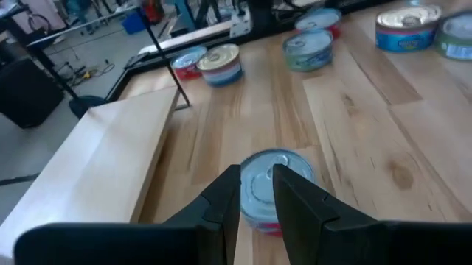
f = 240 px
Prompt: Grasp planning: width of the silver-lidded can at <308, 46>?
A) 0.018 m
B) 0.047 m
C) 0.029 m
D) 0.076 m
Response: D)

